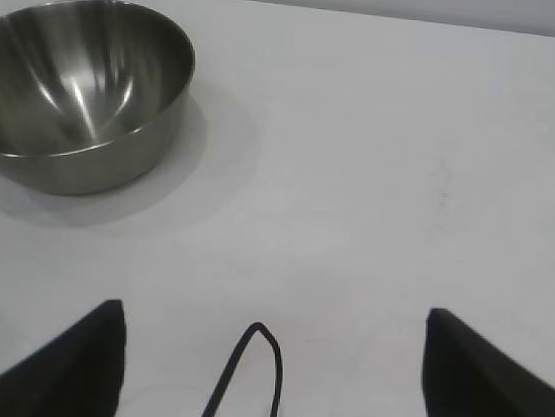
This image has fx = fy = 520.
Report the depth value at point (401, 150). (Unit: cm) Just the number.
38.8

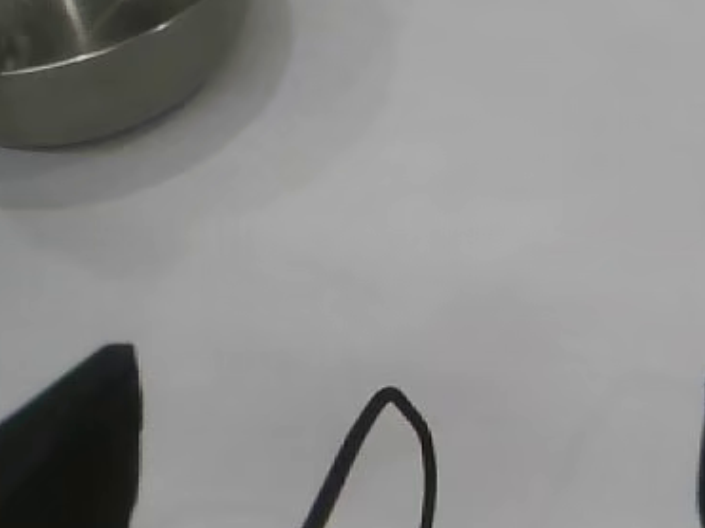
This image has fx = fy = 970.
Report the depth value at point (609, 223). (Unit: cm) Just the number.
33.0

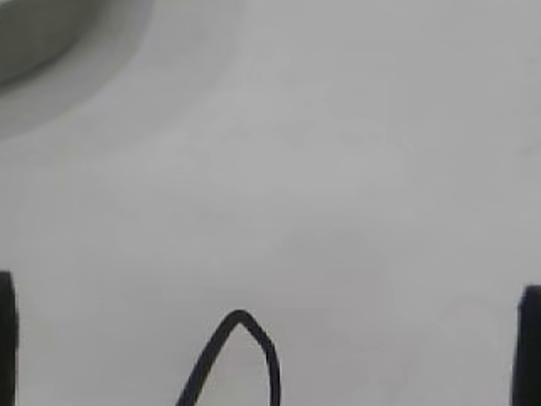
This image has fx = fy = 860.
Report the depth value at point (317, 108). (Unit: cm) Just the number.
35.1

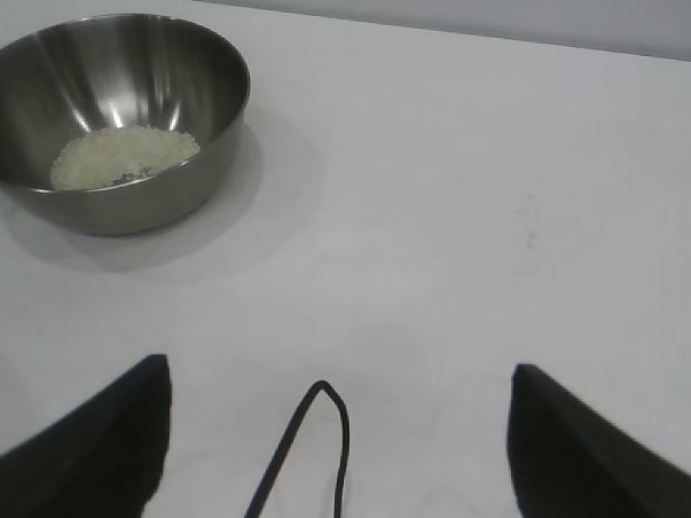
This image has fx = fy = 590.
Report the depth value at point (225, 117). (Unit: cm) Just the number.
37.3

